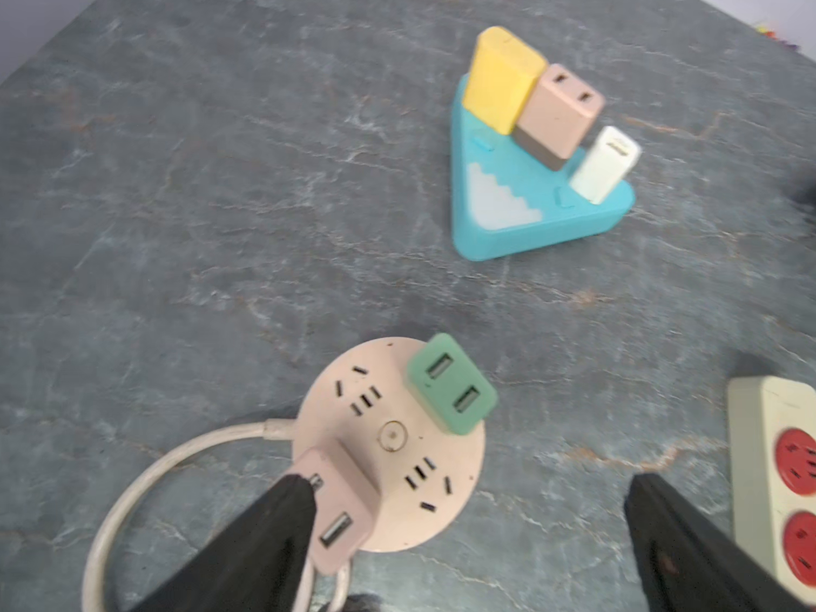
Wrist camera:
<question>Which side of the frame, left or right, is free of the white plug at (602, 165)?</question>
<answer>left</answer>
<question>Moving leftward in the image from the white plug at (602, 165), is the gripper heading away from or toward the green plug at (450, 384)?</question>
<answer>toward</answer>
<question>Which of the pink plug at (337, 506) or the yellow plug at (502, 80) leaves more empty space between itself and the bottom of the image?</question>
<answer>the yellow plug</answer>
